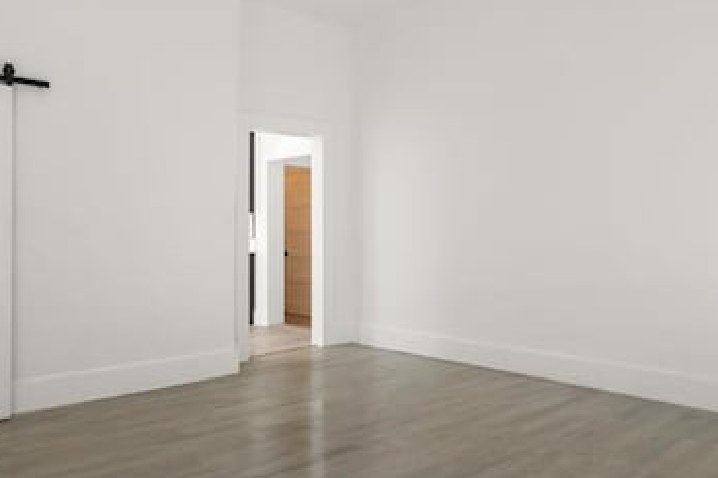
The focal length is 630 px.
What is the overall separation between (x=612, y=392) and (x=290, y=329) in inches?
155

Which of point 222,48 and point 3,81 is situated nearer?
point 3,81

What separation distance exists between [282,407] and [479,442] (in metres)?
1.37

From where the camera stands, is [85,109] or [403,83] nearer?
[85,109]

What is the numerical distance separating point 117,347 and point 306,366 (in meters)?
1.73

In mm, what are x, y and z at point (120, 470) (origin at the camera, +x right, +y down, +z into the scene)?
(-1205, 1162, 3074)

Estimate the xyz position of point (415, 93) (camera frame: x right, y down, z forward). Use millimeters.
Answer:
(543, -1451, 6272)

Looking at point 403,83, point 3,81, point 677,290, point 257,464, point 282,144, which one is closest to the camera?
point 257,464

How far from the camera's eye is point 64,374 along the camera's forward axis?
4.22 meters

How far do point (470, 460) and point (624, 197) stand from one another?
2.57 metres

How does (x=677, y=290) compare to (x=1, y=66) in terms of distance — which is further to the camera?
(x=677, y=290)

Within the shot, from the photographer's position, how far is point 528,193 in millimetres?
5466

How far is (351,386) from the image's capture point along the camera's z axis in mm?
4901

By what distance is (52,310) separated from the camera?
4175mm

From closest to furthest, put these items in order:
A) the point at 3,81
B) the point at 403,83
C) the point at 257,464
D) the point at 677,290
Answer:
the point at 257,464
the point at 3,81
the point at 677,290
the point at 403,83

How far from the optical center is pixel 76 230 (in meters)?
4.30

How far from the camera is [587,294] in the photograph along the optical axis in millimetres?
5109

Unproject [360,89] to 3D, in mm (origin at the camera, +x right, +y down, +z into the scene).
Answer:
(-6, -1616, 6751)

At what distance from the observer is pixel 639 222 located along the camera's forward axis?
4.83 m

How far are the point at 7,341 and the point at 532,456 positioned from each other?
326cm

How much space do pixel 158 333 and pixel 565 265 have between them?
3.30m

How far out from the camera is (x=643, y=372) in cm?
477

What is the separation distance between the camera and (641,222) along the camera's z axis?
190 inches
